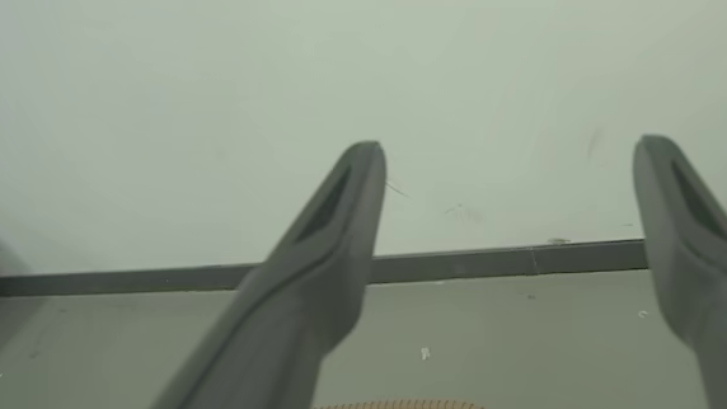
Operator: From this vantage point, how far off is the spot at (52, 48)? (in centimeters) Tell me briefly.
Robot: Estimated at 77.4 cm.
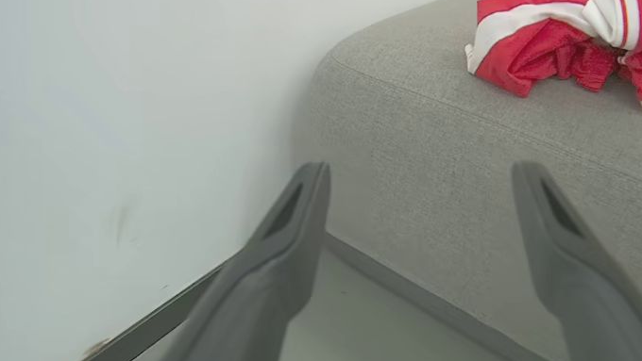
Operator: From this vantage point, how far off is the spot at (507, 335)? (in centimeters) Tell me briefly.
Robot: Estimated at 45.9 cm.
